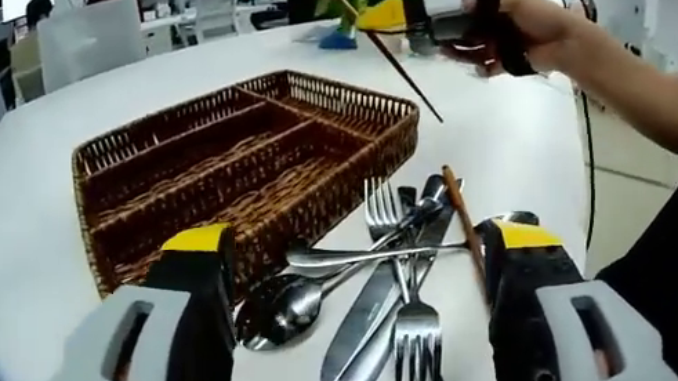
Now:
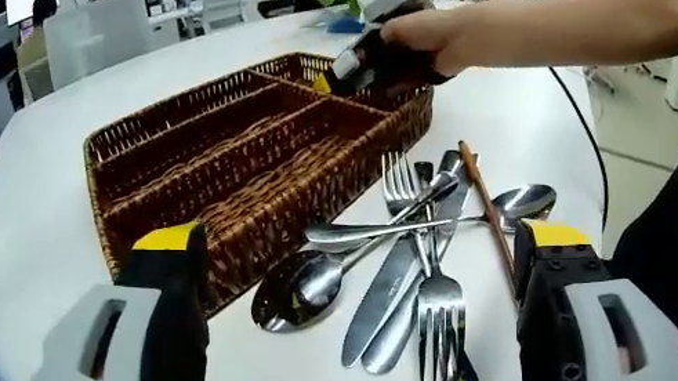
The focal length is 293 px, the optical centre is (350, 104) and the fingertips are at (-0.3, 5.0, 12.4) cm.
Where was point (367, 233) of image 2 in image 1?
[348, 259]
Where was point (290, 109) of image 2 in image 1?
[276, 130]
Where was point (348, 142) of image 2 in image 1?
[332, 166]
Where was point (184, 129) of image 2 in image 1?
[171, 145]
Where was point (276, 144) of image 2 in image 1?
[261, 164]
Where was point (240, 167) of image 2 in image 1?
[225, 188]
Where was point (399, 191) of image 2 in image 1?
[381, 216]
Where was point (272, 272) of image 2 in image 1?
[254, 293]
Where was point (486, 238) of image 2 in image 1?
[467, 266]
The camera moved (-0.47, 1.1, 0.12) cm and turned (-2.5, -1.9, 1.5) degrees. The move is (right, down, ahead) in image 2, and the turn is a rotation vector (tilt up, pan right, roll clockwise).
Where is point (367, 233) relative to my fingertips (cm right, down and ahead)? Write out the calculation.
Same point in image 1: (348, 259)
Lens distortion: too large to triangulate
Depth by eye ≈ 18.8 cm
Right of the camera ≈ 1.2 cm
Down from the camera ≈ 9.0 cm
Offset = (right, down, depth) - fingertips = (1.2, 9.0, 18.8) - (-0.3, 5.0, 12.4) = (1.5, 4.0, 6.4) cm
Would closing now pinch that exact spot? no
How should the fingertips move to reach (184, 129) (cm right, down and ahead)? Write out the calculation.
Same point in image 1: (171, 145)
Lens distortion: too large to triangulate
Depth by eye ≈ 26.9 cm
Right of the camera ≈ -17.4 cm
Down from the camera ≈ 2.6 cm
Offset = (right, down, depth) - fingertips = (-17.4, 2.6, 26.9) - (-0.3, 5.0, 12.4) = (-17.1, -2.4, 14.5) cm
Would closing now pinch that exact spot? no
